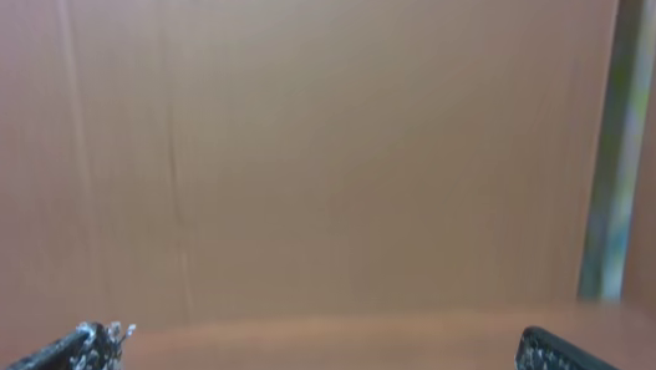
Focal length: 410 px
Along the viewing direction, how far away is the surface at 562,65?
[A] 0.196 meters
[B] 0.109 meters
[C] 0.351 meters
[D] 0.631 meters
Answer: D
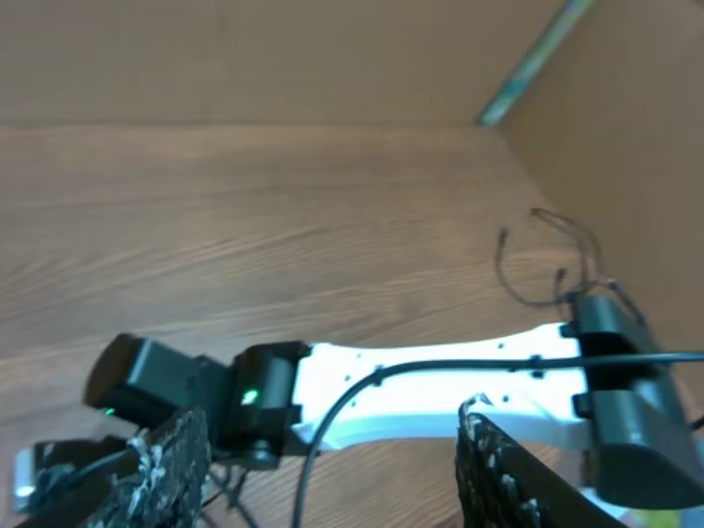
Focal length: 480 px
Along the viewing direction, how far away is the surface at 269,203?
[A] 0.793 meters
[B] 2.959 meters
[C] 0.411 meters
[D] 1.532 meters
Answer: A
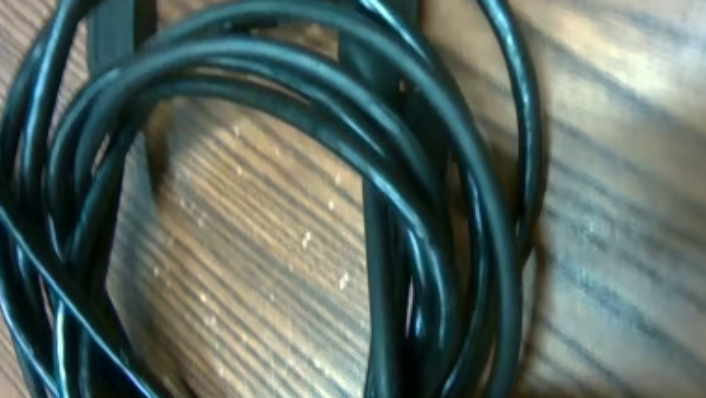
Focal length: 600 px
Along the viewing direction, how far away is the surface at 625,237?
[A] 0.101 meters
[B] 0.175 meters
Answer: A
